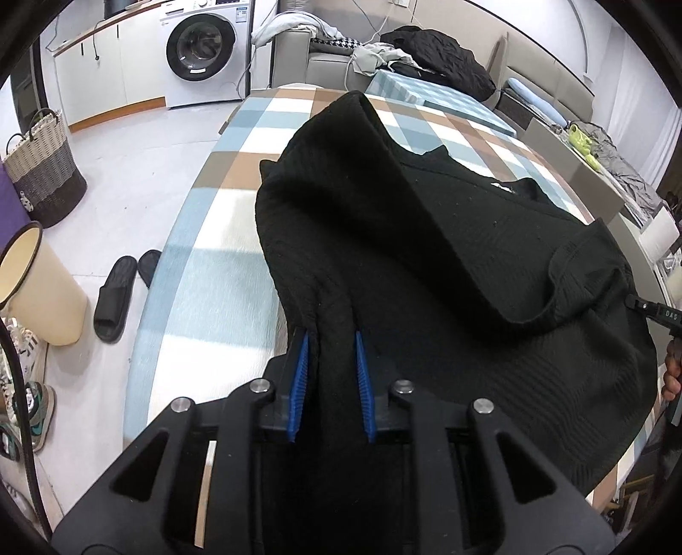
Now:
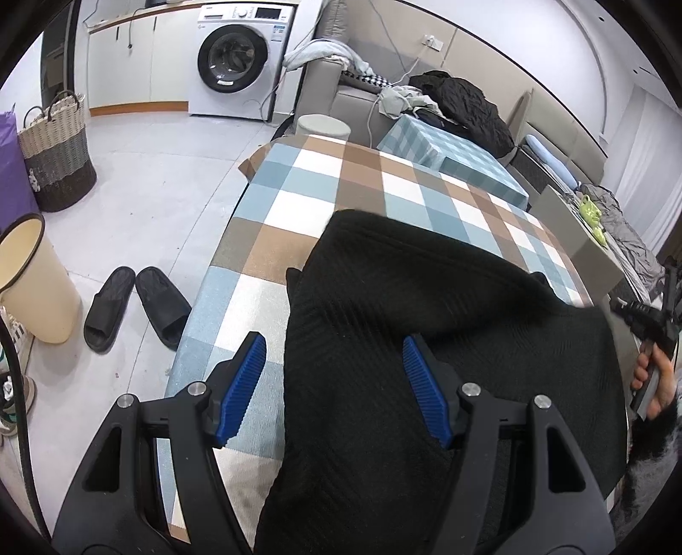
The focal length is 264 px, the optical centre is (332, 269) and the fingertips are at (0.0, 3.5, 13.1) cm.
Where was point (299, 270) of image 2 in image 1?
[273, 161]
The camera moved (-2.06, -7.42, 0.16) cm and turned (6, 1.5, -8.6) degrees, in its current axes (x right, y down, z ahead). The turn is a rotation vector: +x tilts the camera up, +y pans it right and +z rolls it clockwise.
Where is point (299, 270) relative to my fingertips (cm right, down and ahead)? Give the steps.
Match in image 1: (273, 161)
Lens distortion: too large to triangulate
Depth by eye ≈ 24.9 cm
Right of the camera = (x - centre x) · depth / focal length = (299 - 332) · 24.9 / 264 = -3.1 cm
Down from the camera = (y - centre y) · depth / focal length = (270 - 269) · 24.9 / 264 = 0.1 cm
From the fingertips = (right, down, depth) - fingertips = (-3.1, 0.1, 24.9) - (0.0, 3.5, 13.1) = (-3.1, -3.4, 11.8) cm
Would closing now pinch that exact spot? no
